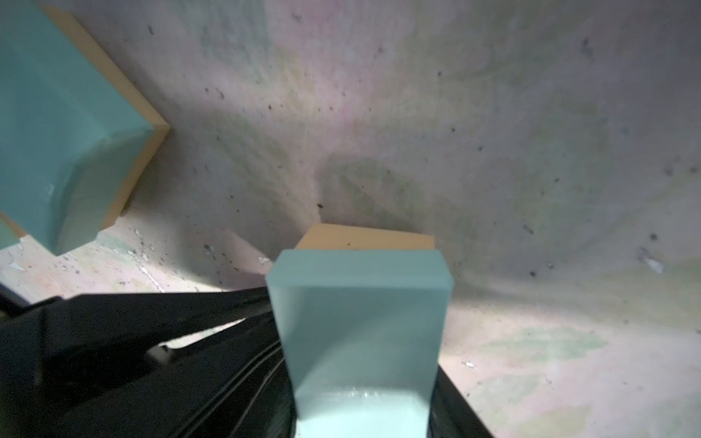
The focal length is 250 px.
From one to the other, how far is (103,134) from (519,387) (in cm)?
19.6

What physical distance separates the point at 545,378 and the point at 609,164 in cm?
9.4

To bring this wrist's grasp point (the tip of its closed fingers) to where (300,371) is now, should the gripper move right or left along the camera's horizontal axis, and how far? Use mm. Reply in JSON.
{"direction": "left", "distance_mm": 17}

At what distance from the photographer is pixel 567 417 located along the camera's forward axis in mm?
123

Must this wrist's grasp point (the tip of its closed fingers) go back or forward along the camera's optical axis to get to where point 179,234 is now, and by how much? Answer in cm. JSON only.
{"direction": "forward", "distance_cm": 3.6}

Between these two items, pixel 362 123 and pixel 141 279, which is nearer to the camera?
pixel 362 123

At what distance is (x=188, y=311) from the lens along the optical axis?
3.40 inches

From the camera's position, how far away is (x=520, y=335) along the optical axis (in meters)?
0.11

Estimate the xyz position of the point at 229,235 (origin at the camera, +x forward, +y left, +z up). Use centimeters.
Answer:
(12.3, 6.2, -0.4)

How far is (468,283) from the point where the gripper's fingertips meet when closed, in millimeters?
55

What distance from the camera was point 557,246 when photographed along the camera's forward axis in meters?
0.09

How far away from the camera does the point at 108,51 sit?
0.10m

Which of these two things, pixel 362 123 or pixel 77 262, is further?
pixel 77 262

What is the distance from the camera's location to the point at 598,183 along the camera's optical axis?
0.07 meters

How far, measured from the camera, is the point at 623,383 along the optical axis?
106mm

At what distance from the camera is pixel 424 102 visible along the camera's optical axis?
0.08 meters

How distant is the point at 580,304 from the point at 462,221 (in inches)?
2.19

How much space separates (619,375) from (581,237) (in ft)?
0.23

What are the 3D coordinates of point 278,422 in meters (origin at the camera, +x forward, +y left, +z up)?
(0.071, 0.022, -0.053)

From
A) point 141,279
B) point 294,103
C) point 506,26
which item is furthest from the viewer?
point 141,279

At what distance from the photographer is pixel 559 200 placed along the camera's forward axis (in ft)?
0.26

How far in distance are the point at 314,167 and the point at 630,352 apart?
0.472ft

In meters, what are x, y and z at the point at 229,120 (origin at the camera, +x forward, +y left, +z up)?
(0.096, 0.048, 0.038)

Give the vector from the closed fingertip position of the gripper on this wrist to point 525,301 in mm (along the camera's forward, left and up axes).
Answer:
(4, -69, 23)

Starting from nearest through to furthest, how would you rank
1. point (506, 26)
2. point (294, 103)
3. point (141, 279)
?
1. point (506, 26)
2. point (294, 103)
3. point (141, 279)

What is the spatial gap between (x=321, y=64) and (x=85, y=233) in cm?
13.1
